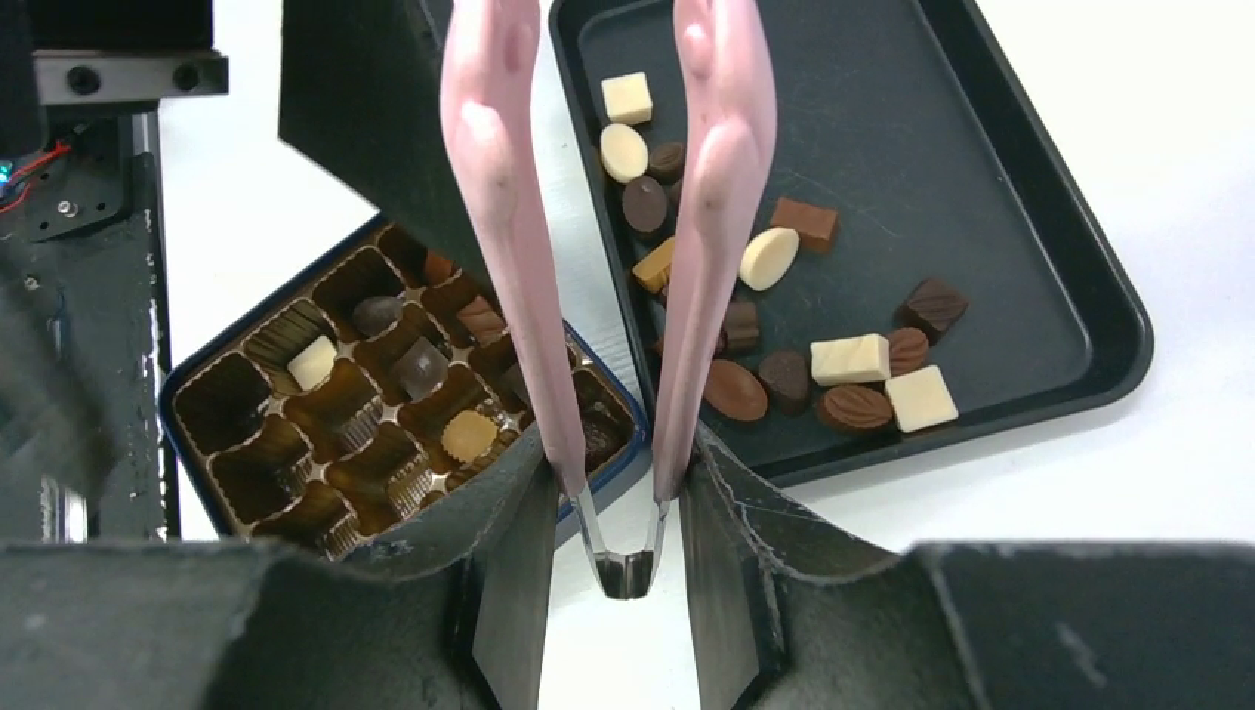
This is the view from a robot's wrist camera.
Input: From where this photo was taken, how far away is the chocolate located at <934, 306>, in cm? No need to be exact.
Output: 32 centimeters
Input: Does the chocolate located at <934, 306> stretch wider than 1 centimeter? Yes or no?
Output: Yes
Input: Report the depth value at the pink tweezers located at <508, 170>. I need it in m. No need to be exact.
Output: 0.07 meters
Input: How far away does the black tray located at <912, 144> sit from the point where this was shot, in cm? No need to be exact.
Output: 37 centimeters
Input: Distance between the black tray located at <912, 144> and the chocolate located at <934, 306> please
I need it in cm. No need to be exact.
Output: 11 centimeters
